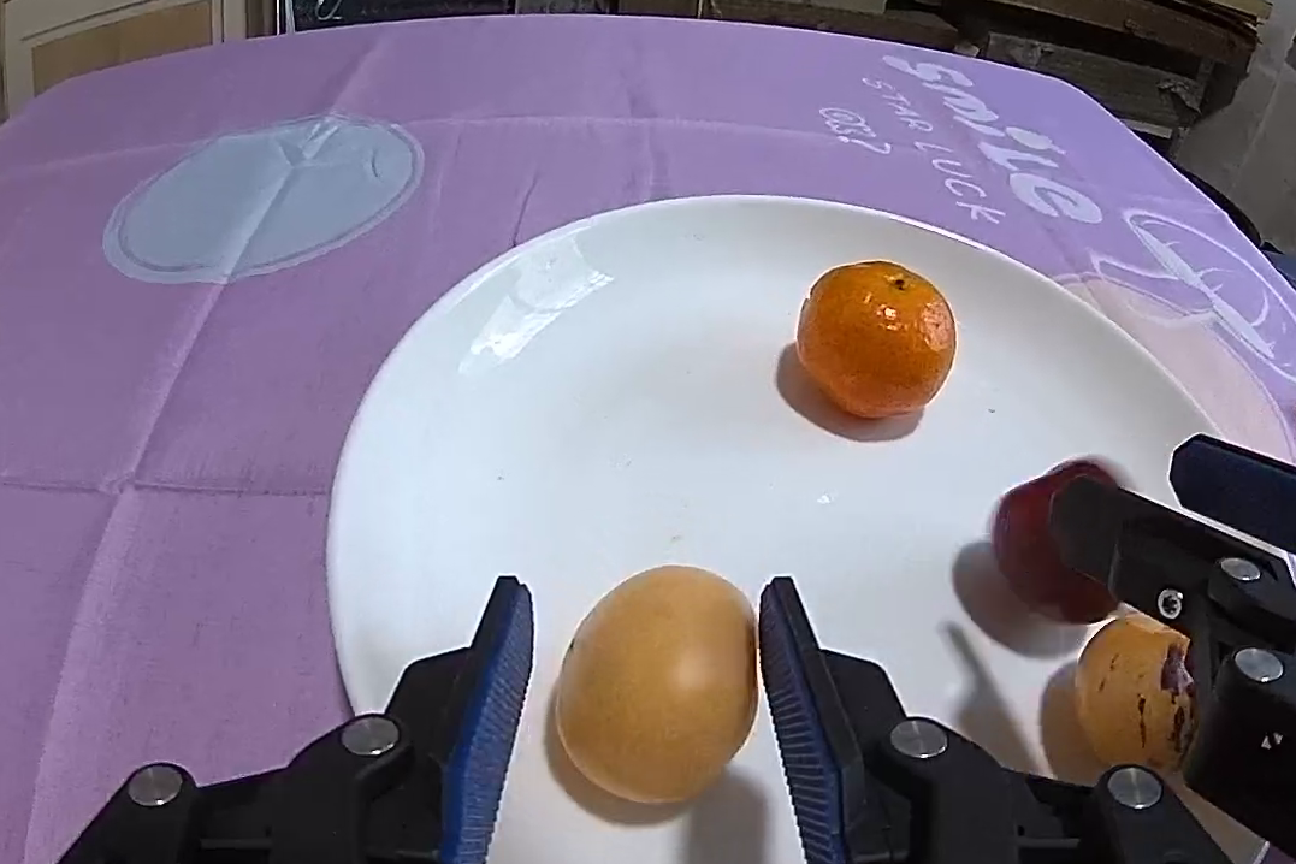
For the tangerine, the width is 0.05 m.
Depth comparison of the white plate and the tan round fruit at (657,698): the farther is the white plate.
The speckled orange-yellow fruit at (1126,692) and the tangerine at (876,339) sit about 0.11 m from each other.
Between the tangerine and the speckled orange-yellow fruit at (1126,692), the lens is nearest to the speckled orange-yellow fruit.
